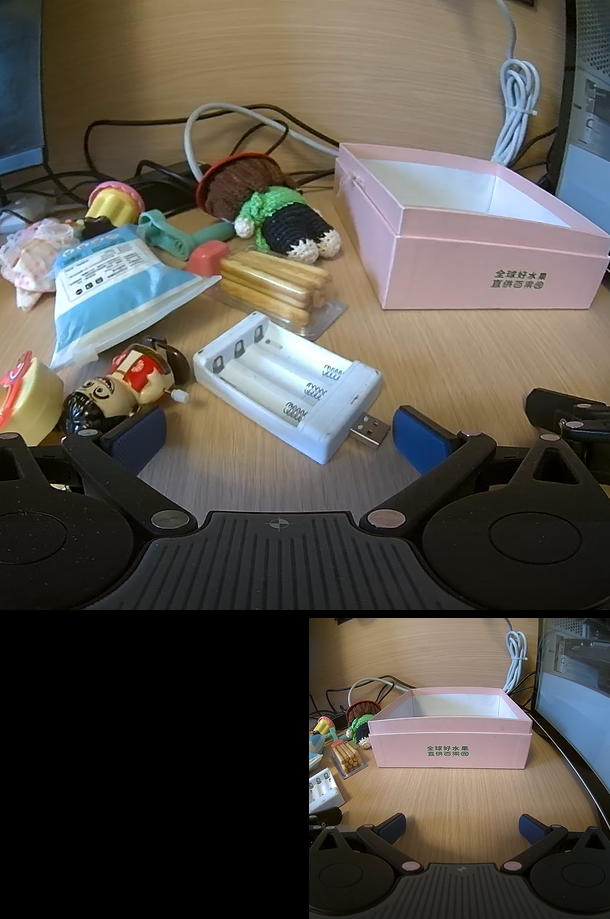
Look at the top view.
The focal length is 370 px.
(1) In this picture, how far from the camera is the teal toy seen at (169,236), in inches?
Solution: 10.9 in
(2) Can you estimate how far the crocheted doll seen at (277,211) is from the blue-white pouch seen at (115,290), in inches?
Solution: 5.2 in
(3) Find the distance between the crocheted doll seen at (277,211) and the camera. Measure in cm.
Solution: 25.8 cm
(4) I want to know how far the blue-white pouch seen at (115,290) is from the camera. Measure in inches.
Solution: 7.0 in
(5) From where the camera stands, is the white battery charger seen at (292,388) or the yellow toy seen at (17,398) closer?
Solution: the yellow toy
